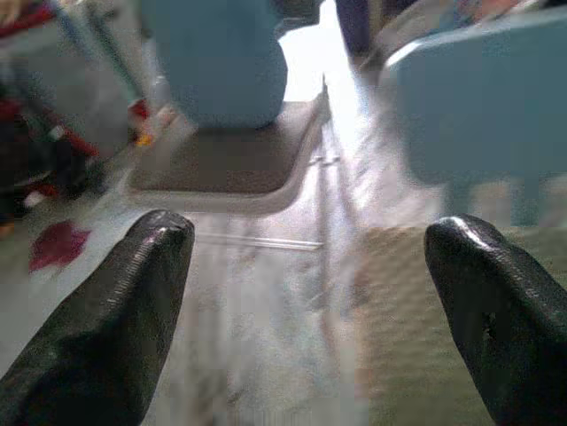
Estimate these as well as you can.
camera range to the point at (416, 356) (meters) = 0.389
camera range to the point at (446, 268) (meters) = 0.093
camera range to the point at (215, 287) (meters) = 1.006
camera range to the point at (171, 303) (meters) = 0.086
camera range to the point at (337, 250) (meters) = 1.007
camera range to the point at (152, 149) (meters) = 0.820
